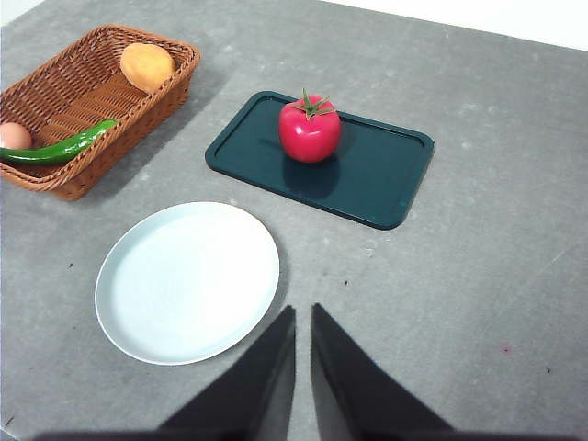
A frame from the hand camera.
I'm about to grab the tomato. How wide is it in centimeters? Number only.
7.5
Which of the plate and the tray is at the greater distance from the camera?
tray
